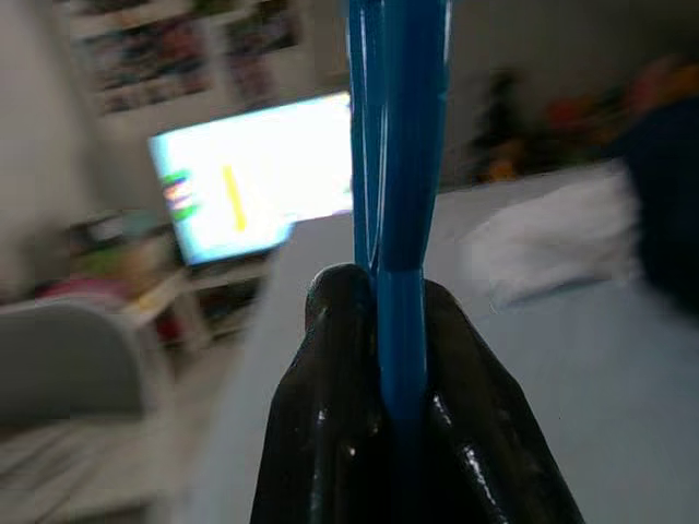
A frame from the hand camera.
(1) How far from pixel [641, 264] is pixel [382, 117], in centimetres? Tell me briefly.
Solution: Pixel [641, 264] lies at a distance from pixel [382, 117] of about 38 cm.
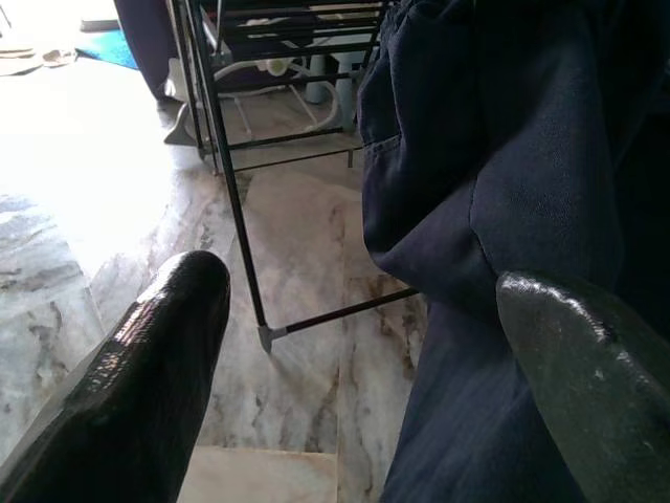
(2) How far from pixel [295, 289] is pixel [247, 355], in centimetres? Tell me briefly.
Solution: Pixel [295, 289] lies at a distance from pixel [247, 355] of about 20 cm.
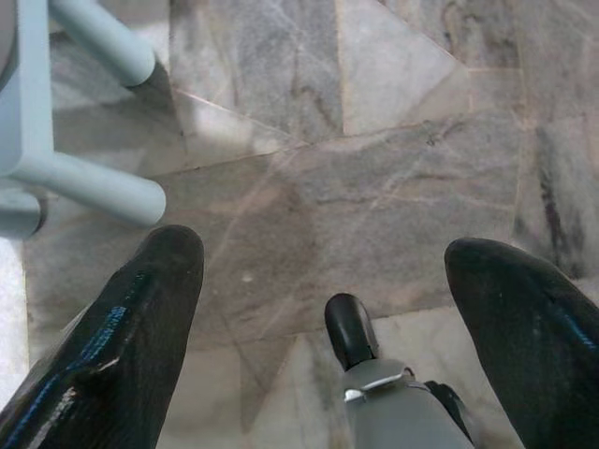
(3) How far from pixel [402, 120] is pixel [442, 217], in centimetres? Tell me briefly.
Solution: Pixel [402, 120] lies at a distance from pixel [442, 217] of about 18 cm.
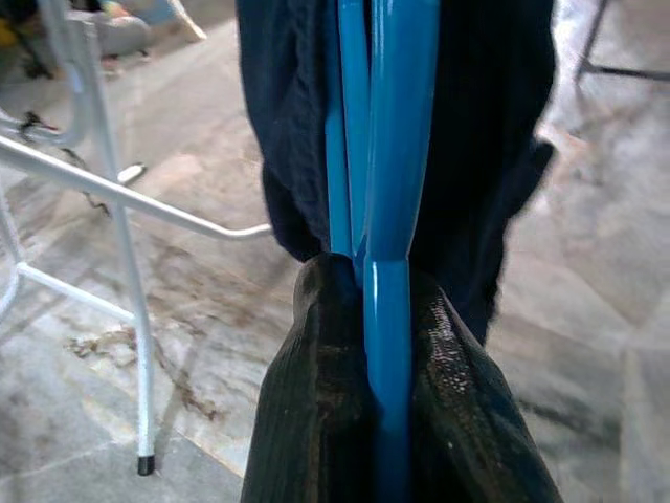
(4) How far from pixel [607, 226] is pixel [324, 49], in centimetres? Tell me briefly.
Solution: Pixel [607, 226] lies at a distance from pixel [324, 49] of about 100 cm.
